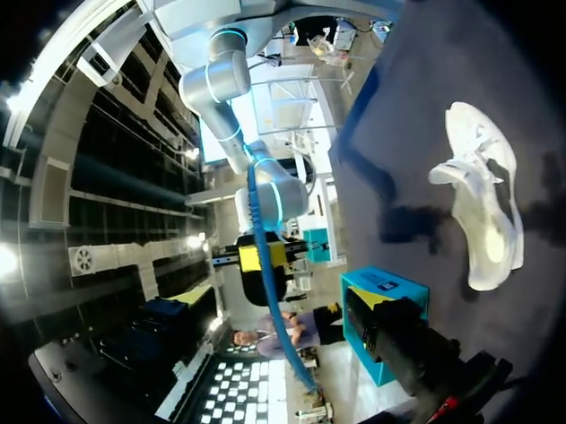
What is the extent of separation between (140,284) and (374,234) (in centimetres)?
583.9

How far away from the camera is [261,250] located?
15.3 centimetres

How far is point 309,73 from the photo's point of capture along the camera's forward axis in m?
2.81

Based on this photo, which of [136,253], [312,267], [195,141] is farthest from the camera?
[195,141]

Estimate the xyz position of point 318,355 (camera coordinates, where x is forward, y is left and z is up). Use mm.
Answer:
(6122, -1507, -5938)

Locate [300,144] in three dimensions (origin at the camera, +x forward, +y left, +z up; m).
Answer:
(4.245, -0.420, 1.578)

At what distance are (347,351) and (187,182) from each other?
24.984ft

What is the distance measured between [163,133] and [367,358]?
721.1 cm

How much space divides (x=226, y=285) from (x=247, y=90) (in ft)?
27.40

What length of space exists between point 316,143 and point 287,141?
1.07 meters

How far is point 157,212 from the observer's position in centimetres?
510.5

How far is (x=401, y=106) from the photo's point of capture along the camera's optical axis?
36.1cm

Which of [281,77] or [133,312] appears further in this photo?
[133,312]

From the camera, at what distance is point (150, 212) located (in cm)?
477.6

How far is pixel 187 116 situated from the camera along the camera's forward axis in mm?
6065

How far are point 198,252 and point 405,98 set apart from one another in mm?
8165

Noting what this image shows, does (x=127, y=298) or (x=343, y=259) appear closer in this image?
(x=343, y=259)

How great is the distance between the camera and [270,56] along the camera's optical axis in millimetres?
2257

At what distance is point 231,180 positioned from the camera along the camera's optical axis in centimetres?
714.5

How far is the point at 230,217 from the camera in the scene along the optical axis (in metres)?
7.43

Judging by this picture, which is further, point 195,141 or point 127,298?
point 195,141

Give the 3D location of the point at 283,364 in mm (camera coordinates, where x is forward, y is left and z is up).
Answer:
(6036, -48, -6348)

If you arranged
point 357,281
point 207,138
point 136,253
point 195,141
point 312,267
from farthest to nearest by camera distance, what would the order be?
point 195,141, point 312,267, point 136,253, point 207,138, point 357,281
